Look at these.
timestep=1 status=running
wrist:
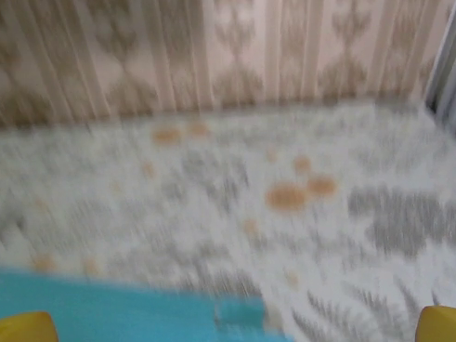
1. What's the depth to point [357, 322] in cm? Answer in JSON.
{"result_cm": 26.1}
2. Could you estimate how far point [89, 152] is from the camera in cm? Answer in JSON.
{"result_cm": 44.2}
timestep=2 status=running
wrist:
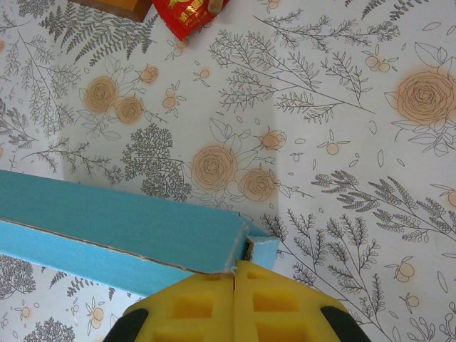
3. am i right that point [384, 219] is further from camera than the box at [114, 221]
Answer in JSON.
{"result": true}
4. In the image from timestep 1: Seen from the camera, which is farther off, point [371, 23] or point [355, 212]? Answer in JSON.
{"result": "point [371, 23]"}
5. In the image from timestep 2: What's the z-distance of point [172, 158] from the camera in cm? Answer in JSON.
{"result_cm": 25.2}
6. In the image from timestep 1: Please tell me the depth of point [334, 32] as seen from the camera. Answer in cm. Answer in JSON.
{"result_cm": 45.6}
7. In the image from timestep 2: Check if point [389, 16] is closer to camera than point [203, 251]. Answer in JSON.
{"result": false}
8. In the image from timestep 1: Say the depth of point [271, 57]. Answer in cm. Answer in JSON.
{"result_cm": 47.0}
